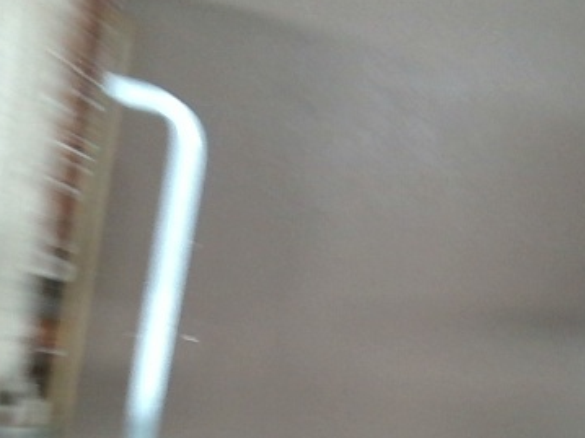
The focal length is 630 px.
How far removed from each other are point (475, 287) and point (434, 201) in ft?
0.202

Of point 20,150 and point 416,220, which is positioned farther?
point 416,220

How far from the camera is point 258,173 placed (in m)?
0.363

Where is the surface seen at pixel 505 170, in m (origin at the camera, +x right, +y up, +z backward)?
(0.132, 0.030, -0.390)

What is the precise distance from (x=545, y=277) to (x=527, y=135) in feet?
0.299

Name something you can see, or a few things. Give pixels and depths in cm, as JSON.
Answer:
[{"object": "handle", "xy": [160, 316], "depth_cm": 35.8}]

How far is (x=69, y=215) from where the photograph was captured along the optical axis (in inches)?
8.51

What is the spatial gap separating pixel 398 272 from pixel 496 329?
78mm

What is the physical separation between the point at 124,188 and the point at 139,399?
12.1 centimetres

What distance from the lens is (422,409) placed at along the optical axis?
1.282 ft

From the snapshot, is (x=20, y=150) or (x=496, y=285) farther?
(x=496, y=285)

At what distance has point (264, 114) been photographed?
1.186 feet

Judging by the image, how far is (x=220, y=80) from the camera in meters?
0.356

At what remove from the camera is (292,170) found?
0.366 meters

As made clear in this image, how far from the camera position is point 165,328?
0.359 metres

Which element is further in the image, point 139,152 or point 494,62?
point 494,62

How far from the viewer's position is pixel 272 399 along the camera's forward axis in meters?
0.373

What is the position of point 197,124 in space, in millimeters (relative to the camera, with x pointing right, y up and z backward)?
(-52, 51, -355)
